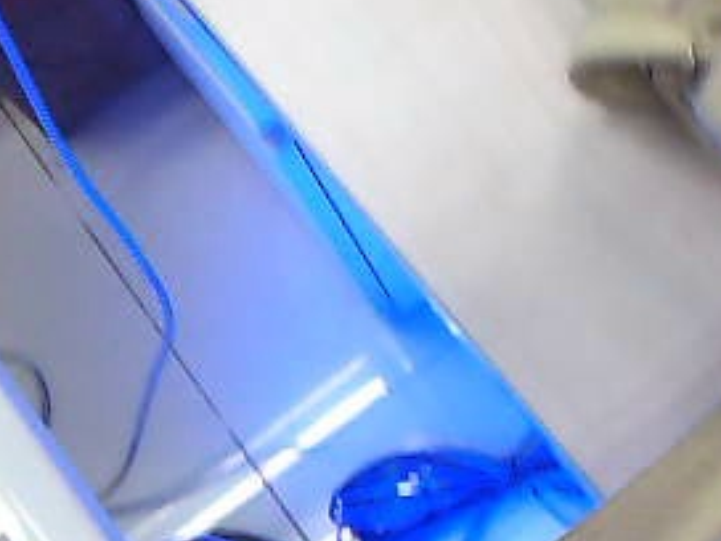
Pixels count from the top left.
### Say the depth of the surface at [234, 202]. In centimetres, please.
It's about 132.1cm away.

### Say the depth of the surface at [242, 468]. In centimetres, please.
It's about 119.0cm away.

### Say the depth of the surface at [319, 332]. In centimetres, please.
It's about 123.5cm away.

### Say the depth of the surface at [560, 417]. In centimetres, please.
It's about 34.0cm away.

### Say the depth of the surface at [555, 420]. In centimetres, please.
It's about 34.0cm away.

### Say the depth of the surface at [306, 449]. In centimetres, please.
It's about 118.4cm away.

